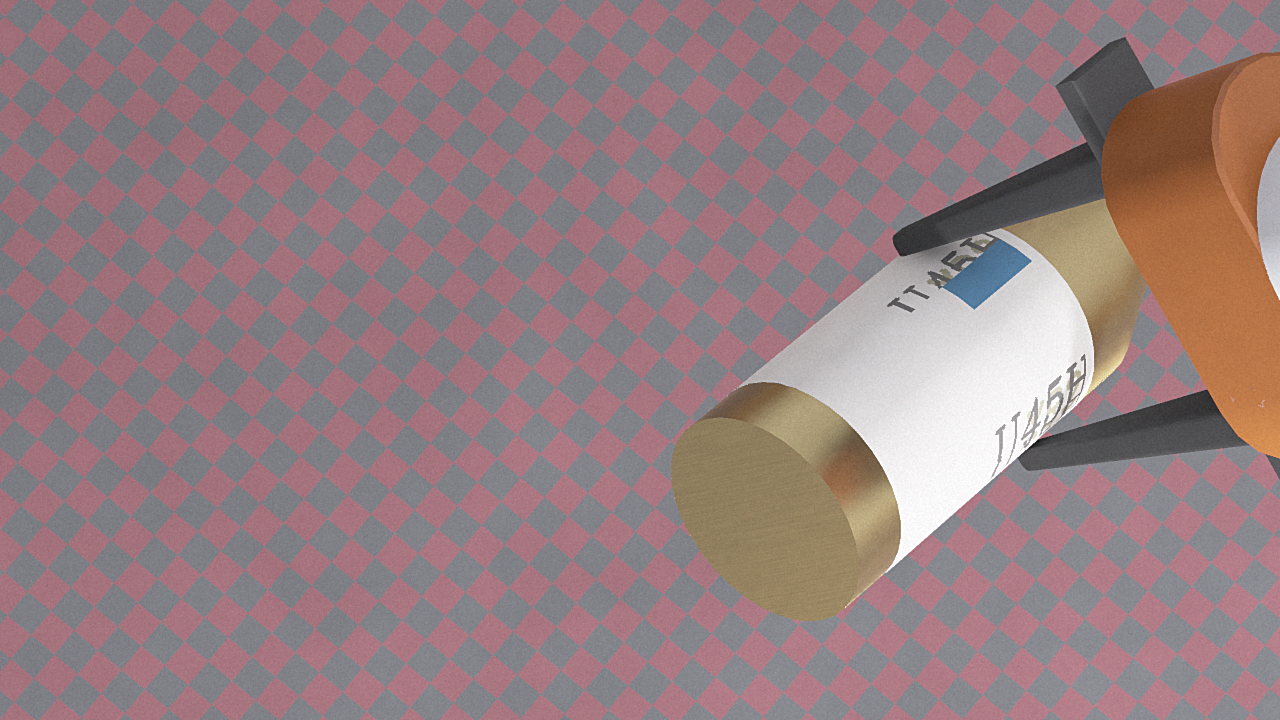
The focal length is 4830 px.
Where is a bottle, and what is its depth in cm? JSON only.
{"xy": [903, 407], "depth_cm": 103.6}
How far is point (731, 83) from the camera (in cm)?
141.8
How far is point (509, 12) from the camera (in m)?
1.42
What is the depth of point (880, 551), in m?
1.03
